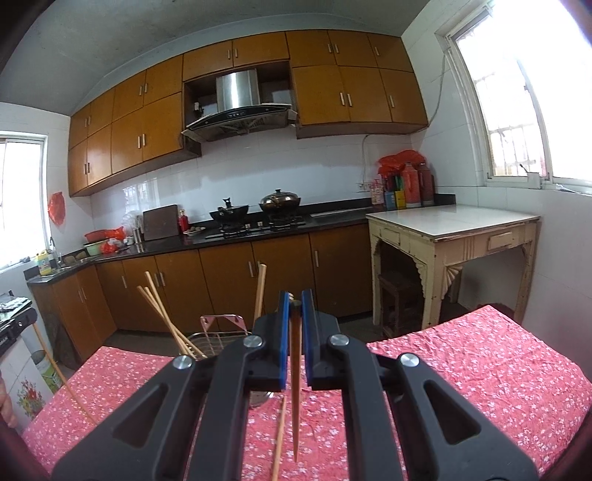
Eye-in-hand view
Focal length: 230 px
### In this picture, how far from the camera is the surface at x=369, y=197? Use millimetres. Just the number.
1957

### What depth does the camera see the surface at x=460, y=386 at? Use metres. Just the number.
0.268

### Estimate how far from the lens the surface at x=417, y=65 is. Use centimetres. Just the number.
131.3

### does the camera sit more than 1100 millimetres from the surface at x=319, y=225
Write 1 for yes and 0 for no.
1

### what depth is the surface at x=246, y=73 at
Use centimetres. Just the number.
142.3

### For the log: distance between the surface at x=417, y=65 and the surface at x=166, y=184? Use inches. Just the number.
100.4

